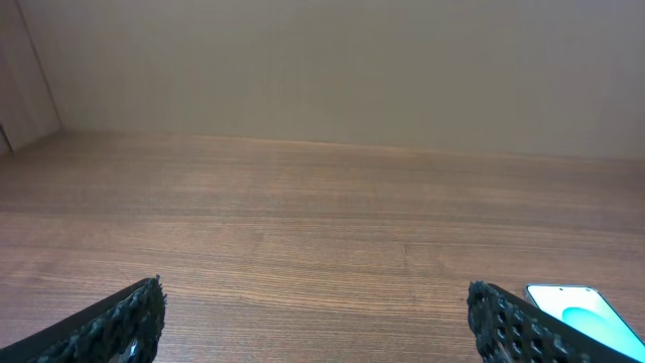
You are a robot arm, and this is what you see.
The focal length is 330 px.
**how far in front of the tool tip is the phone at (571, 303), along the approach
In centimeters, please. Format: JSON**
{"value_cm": 15.3}

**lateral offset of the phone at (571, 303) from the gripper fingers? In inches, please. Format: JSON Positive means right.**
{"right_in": 9.2}

